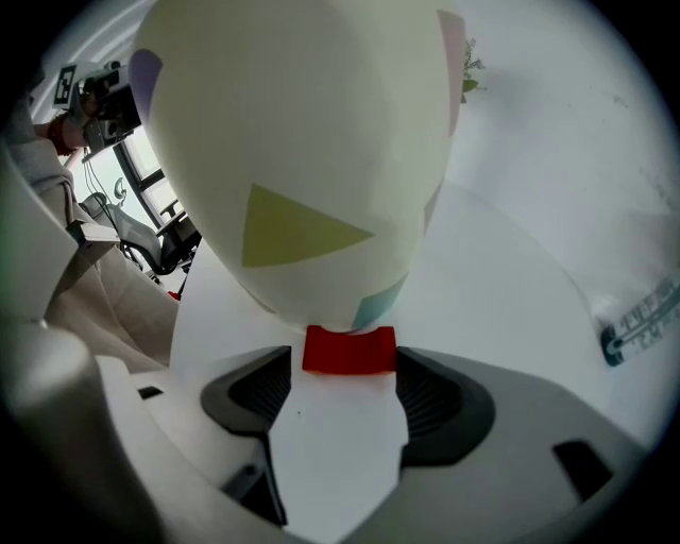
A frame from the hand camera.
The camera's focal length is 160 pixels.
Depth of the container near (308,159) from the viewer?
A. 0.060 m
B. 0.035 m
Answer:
B.
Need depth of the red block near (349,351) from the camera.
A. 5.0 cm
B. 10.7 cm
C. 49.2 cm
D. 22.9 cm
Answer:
B.
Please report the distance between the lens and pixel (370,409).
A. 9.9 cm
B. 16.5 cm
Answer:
A.
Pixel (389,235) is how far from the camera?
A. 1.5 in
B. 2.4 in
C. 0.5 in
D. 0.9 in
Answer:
B.
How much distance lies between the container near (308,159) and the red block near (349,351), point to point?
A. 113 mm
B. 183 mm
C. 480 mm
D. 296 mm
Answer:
A.
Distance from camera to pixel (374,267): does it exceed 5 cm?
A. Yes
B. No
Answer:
A.
